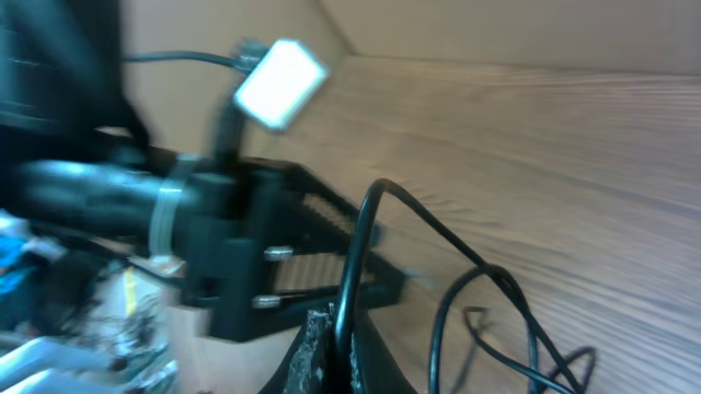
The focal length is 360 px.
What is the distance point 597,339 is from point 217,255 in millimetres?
357

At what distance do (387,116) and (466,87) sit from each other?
0.16 m

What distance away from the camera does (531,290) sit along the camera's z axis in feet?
1.27

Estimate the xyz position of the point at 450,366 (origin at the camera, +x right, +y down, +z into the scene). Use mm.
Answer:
(115, 191, 395)

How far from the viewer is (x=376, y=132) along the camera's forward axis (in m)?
0.71

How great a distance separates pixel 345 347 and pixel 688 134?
483 mm

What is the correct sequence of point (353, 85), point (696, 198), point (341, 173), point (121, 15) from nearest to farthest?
point (121, 15), point (696, 198), point (341, 173), point (353, 85)

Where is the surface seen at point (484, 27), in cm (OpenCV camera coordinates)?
(21.8, -26.6, 56.1)

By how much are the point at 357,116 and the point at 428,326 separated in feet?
1.60

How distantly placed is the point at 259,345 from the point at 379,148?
408 mm

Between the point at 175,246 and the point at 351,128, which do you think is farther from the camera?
the point at 351,128

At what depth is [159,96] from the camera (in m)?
0.78

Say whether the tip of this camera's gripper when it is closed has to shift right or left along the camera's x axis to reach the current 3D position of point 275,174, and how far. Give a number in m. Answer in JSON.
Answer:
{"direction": "left", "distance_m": 0.039}

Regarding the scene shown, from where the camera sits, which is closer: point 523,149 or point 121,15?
point 121,15

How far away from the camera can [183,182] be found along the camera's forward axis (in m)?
0.17

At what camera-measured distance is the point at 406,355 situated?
1.413 ft

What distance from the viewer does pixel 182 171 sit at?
178 millimetres

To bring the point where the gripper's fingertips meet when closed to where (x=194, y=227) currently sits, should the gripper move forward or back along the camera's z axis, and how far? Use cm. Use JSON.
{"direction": "forward", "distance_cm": 6.5}

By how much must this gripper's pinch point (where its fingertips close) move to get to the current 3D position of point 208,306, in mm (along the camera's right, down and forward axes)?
(-59, 13, 57)

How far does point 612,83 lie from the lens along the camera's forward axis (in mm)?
459

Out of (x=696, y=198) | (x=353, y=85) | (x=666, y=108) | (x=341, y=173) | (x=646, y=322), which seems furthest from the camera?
(x=353, y=85)

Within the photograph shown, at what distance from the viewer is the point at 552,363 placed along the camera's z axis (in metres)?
0.34

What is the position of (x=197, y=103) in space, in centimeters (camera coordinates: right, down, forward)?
(-34.8, -21.3, 82.3)

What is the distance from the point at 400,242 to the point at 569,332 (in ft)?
0.78

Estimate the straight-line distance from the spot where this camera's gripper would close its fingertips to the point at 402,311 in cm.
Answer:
39.6

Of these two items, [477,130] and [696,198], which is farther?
[477,130]

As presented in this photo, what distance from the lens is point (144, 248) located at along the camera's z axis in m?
0.18
